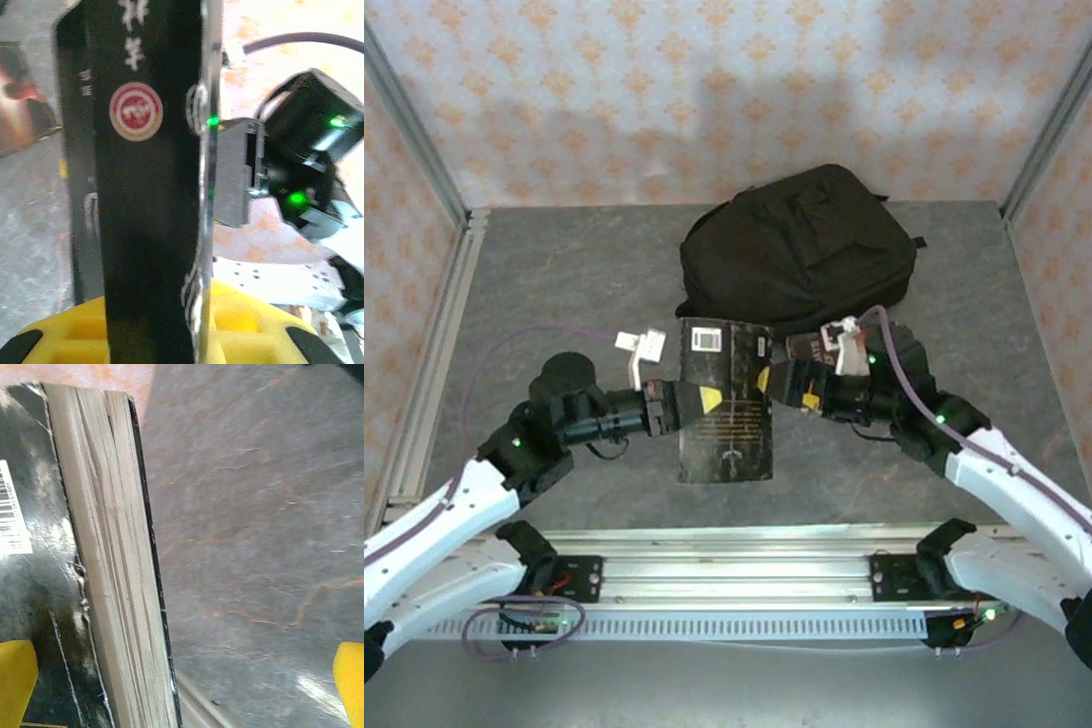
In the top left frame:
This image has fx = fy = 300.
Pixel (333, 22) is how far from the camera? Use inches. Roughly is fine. 24 in.
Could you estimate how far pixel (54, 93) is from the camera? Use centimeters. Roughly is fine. 51 cm.
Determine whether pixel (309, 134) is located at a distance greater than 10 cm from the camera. Yep.
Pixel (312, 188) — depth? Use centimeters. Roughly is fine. 28 cm.
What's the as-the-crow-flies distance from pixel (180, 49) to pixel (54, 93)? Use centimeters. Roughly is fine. 53 cm.
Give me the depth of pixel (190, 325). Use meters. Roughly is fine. 0.05 m.
